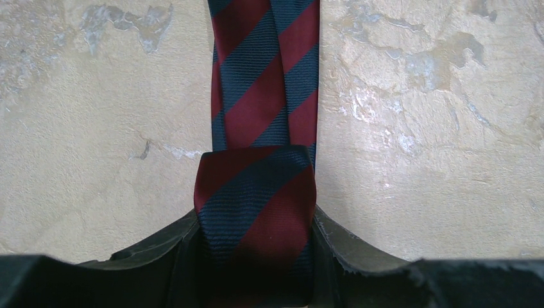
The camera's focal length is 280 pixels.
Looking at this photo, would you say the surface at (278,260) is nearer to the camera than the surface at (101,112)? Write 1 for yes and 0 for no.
1
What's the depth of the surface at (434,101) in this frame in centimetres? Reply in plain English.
Roughly 15.9 cm.
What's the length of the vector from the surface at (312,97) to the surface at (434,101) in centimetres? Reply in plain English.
Approximately 7.1 cm.
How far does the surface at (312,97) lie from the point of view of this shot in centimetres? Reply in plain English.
The camera is 15.7 cm from the surface at (312,97).
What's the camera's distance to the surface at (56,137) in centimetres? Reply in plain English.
16.6 cm or so.
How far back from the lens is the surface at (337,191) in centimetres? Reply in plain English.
About 15.5 cm from the camera.
